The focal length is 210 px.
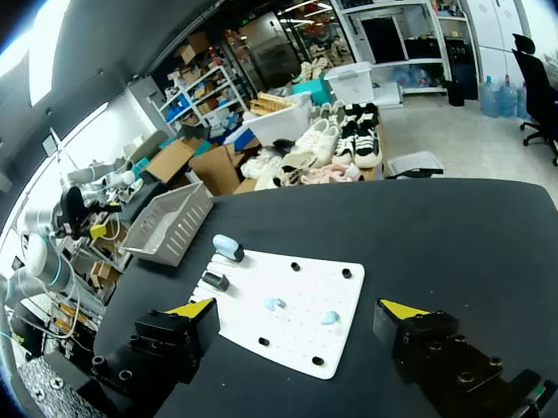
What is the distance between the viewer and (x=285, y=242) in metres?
0.373

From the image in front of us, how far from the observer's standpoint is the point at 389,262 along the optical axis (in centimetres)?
25.4

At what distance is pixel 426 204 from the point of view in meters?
0.284

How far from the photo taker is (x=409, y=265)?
0.236m

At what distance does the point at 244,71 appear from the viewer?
9.288 feet

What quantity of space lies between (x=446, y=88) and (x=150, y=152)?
4353mm

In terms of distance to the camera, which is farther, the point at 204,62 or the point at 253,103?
the point at 204,62

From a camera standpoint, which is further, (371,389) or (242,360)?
(242,360)

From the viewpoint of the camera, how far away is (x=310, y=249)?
0.336m

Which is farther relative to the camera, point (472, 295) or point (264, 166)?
point (264, 166)

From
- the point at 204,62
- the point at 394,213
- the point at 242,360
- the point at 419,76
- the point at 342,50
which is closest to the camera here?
the point at 242,360

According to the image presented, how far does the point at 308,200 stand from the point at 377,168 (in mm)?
543

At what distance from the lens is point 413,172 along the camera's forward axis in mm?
1132

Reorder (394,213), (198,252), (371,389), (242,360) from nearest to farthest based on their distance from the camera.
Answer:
1. (371,389)
2. (242,360)
3. (394,213)
4. (198,252)

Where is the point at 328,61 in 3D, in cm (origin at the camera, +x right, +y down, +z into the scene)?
(36.0, -118.6, 137.0)

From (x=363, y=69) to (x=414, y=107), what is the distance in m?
1.561

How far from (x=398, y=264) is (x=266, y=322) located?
7.78 inches

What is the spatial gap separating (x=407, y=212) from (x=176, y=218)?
0.496 m

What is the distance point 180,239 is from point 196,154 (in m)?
2.669

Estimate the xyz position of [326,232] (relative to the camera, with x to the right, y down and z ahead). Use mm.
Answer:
(78, 38, 346)

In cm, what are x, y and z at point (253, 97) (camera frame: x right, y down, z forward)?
(-43.8, -181.1, 312.6)

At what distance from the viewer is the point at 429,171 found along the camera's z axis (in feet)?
3.459

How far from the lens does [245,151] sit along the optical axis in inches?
83.43
